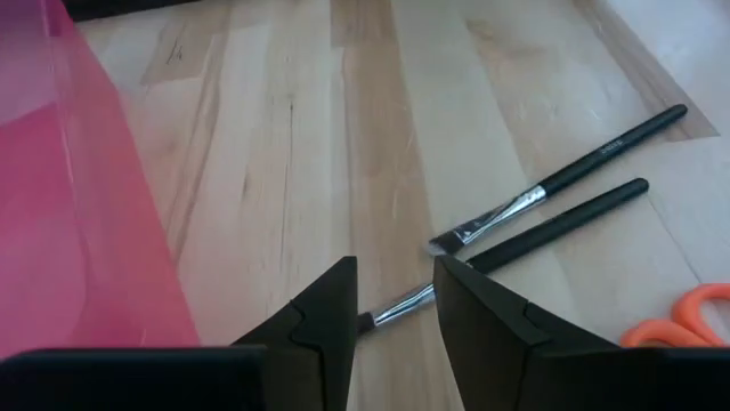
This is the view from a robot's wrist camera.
sideways move to the dark-handled brush at (460, 235) ... Right 26 mm.
finger alignment to the orange-handled scissors at (682, 331) ... Right 89 mm; down 20 mm.
remaining TCP advance to the dark-handled brush at (460, 235) ... 37 mm.
depth of the orange-handled scissors at (682, 331) ... 115 mm.
